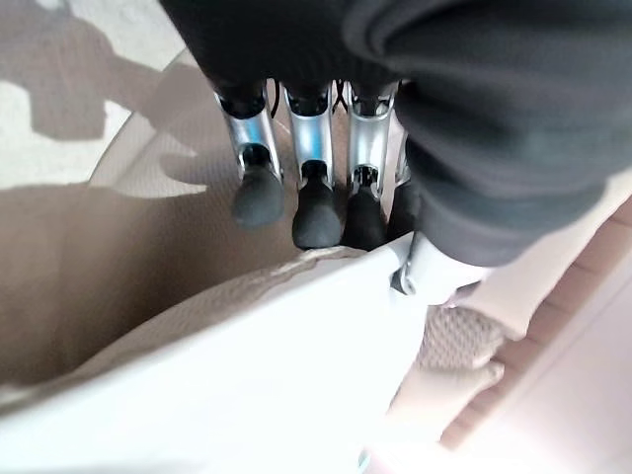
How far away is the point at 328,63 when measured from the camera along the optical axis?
0.138m

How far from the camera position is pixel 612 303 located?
919 millimetres

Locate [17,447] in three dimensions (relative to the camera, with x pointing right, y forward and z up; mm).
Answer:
(-145, 144, -92)

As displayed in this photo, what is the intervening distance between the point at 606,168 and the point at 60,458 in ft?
0.933

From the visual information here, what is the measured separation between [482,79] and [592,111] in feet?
0.134

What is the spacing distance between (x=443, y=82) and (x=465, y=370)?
95.7 centimetres

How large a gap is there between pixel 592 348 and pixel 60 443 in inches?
49.70

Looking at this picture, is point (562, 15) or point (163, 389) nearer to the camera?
point (562, 15)

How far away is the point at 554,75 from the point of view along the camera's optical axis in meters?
0.096

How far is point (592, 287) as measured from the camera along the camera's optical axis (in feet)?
3.031

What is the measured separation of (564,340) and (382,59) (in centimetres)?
116.9

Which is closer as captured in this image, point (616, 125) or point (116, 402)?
point (616, 125)

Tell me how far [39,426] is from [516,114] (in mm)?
247

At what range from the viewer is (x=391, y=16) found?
0.105 metres

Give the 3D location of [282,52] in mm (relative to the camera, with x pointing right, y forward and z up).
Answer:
(-18, 137, 89)

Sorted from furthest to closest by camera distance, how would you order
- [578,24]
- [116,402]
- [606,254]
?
[606,254], [116,402], [578,24]

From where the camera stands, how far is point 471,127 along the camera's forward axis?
12.2 centimetres

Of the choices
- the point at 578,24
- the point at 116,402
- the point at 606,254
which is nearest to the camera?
the point at 578,24

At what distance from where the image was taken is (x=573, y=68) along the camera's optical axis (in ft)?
0.306

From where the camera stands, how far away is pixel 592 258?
91.2 centimetres

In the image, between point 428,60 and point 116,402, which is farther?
point 116,402

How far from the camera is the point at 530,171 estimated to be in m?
0.126

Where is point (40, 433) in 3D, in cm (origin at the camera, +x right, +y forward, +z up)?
(-13.6, 14.8, -8.6)
